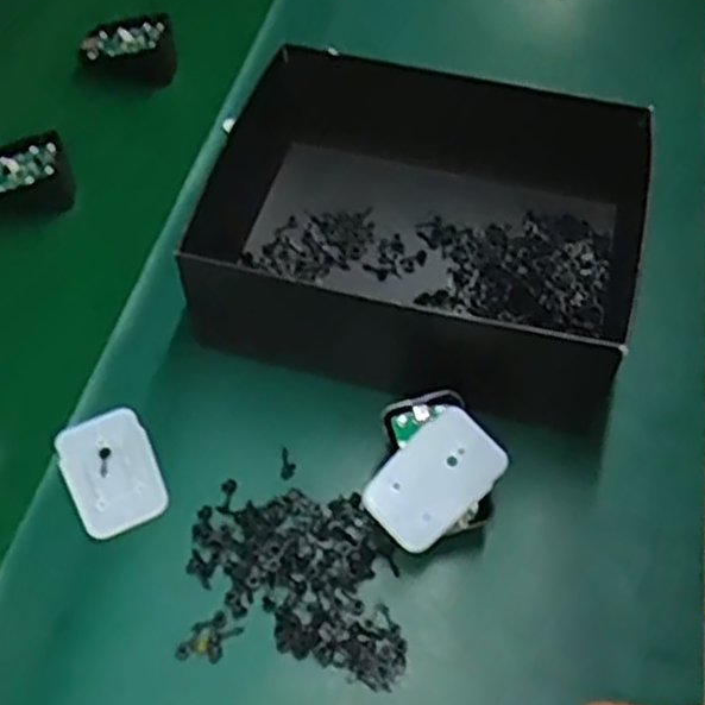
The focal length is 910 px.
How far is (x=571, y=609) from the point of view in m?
0.451

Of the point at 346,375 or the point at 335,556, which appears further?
the point at 346,375

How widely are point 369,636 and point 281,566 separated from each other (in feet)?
0.180

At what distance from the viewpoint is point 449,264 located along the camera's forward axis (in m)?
0.566

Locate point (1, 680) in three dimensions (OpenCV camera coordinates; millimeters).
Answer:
(-158, 148, 423)

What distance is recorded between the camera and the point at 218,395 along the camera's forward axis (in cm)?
51.7

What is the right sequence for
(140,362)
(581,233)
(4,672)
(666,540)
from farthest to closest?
1. (581,233)
2. (140,362)
3. (666,540)
4. (4,672)

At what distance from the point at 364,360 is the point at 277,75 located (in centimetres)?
21.2

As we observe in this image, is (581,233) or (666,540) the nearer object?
(666,540)

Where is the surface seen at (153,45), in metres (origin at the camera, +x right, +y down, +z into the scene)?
(-0.146, -0.225, 0.662)

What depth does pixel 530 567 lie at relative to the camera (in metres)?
0.463

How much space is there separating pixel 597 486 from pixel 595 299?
0.121 m

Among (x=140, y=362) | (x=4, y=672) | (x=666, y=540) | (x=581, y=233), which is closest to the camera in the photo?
(x=4, y=672)

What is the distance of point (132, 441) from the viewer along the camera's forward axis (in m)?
0.496

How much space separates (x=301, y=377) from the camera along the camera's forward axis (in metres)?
0.524

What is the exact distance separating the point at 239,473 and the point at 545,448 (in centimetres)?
16.5

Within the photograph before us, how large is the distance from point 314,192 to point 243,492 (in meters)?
0.219

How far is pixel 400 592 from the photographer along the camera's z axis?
45.1 centimetres

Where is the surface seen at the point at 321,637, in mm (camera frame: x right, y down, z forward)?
(-15, 136, 439)

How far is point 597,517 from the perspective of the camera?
0.476m

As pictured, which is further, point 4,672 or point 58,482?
point 58,482

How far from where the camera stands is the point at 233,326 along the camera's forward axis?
1.644ft

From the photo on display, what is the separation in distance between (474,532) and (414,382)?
3.45 inches
